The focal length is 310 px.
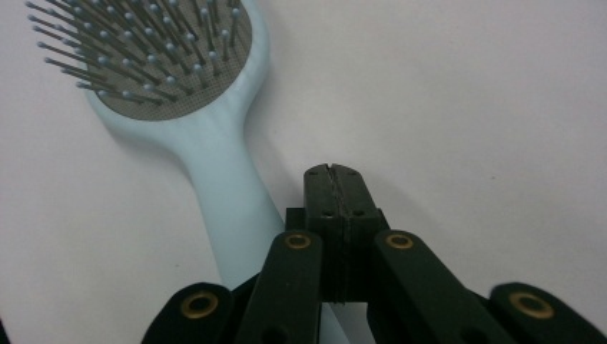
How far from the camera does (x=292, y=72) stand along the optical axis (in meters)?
0.132

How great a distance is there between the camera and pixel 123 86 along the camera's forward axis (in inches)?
3.82

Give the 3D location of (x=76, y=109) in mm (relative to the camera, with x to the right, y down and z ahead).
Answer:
(-94, -26, 128)

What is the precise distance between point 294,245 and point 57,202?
0.106m

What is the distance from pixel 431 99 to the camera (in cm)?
12.8

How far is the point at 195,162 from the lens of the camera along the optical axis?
96 millimetres

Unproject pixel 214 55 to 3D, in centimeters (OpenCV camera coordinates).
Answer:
(-2.8, -3.7, 9.8)

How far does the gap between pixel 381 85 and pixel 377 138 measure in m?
0.024

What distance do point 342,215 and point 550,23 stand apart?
5.67 inches

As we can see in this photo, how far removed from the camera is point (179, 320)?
0.052 metres

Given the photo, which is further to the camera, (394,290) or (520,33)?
(520,33)

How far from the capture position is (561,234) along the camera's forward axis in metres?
0.110

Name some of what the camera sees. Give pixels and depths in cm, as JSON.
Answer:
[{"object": "hairbrush", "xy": [172, 65], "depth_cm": 9.7}]

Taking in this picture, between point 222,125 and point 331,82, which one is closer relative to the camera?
point 222,125

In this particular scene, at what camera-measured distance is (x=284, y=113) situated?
12.6cm

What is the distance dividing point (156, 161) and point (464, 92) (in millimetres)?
129

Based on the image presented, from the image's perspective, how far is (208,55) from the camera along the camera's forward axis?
0.099 metres

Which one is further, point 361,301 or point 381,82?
point 381,82
